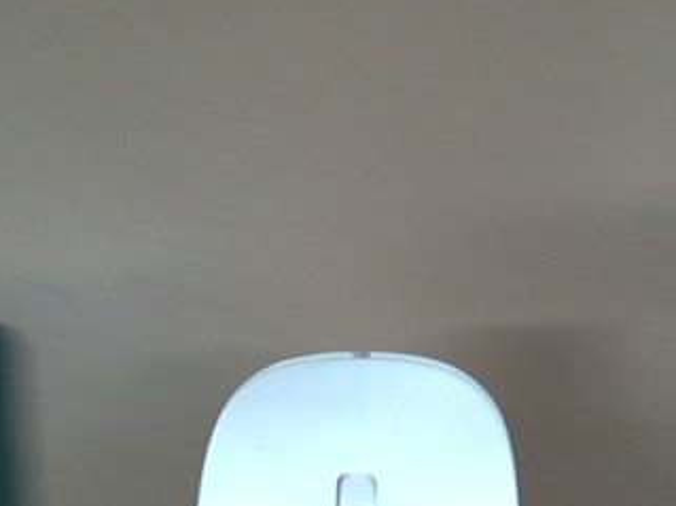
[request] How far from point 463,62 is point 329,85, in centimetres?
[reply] around 3.7 cm
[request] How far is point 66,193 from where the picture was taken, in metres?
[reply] around 0.242 m
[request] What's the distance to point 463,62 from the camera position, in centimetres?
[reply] around 22.7 cm
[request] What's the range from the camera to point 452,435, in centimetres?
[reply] around 14.4 cm
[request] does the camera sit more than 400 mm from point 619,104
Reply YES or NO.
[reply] NO
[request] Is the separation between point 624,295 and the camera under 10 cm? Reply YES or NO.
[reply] NO
